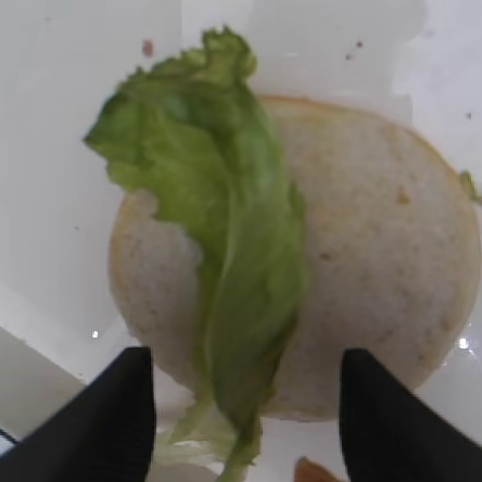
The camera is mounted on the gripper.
Which way and how far, horizontally and vertically, to line the fingers up with the crumb at (148, 46) in mm? A rough figure will do. Don't use digits.

Left by twenty-four millimetres, up by seventy-two millimetres

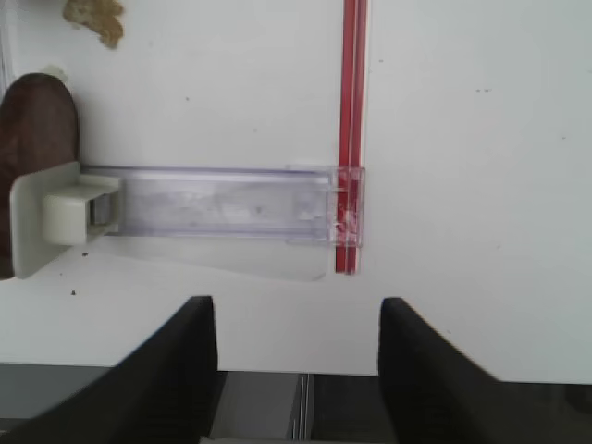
Which way and how far, horizontally and vertically, to line the fingers up with the crumb at (97, 14) in mm? A rough figure will do. Don't use digits.

Left by eighty-seven millimetres, up by eighty millimetres

